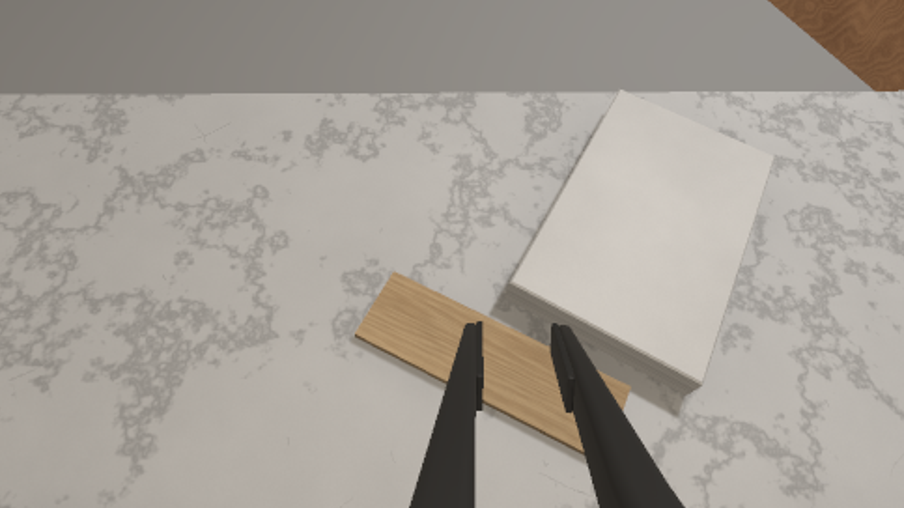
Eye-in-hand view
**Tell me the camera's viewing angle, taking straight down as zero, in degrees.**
28

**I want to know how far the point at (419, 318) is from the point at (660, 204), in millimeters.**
113

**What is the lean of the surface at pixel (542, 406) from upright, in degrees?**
90

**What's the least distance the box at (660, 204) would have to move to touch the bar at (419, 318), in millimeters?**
9

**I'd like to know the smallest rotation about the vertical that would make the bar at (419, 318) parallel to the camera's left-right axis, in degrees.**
27

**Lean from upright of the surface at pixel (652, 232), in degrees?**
90

